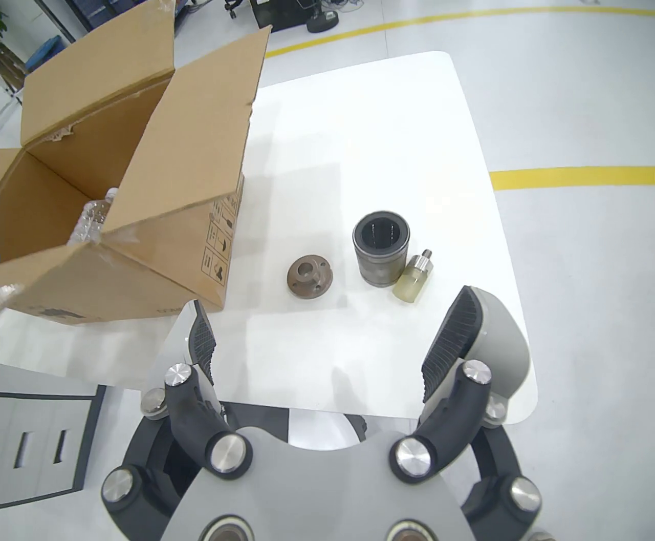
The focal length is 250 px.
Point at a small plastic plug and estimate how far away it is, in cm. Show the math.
Position in the image: (415, 275)
Opposite edges: (401, 300), (429, 250)
Span in pixels = sqrt((429 - 401)**2 + (300 - 250)**2) = 57 px
Physical span ~ 6.0 cm
Distance = focal length * physical span / span in pixels = 250 * 6.0 / 57 = 26.3 cm
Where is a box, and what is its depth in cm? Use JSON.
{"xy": [195, 154], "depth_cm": 17.4}
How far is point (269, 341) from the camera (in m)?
0.276
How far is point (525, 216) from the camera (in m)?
0.899
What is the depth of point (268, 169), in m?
0.399
